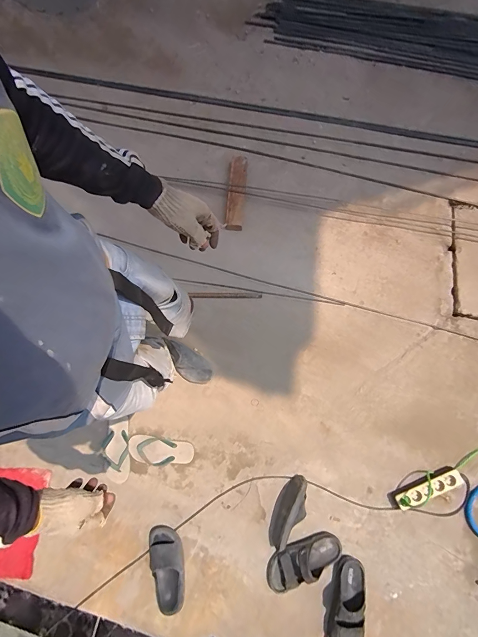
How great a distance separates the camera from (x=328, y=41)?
1846mm

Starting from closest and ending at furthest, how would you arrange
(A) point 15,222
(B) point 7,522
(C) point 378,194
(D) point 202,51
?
1. (A) point 15,222
2. (B) point 7,522
3. (C) point 378,194
4. (D) point 202,51

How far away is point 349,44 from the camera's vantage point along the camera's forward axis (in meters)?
1.82

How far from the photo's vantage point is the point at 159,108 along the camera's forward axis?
71.99 inches

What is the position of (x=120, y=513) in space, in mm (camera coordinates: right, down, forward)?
(-482, 794, 1338)

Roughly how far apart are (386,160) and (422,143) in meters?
0.20

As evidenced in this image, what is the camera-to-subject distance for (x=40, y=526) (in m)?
0.48

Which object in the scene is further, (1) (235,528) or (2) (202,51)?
(2) (202,51)

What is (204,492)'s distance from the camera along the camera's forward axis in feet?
4.44

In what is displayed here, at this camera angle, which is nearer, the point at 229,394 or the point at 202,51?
the point at 229,394

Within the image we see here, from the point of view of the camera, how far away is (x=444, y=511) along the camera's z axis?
4.231 ft

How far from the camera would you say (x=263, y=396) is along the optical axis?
1417mm

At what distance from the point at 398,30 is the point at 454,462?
2236 millimetres

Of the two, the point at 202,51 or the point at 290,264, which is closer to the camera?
the point at 290,264

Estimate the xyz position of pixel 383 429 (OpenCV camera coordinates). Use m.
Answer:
(0.596, 0.460, 1.359)

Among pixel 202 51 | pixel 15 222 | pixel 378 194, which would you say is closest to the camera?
pixel 15 222

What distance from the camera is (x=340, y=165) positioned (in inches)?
64.51

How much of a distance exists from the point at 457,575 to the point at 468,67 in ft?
7.97

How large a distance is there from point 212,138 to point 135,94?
592mm

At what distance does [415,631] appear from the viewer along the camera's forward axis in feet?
3.88

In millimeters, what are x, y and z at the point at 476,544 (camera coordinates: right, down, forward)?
(910, 867, 1263)

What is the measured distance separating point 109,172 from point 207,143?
142.6cm

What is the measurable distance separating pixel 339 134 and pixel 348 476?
1.61 m
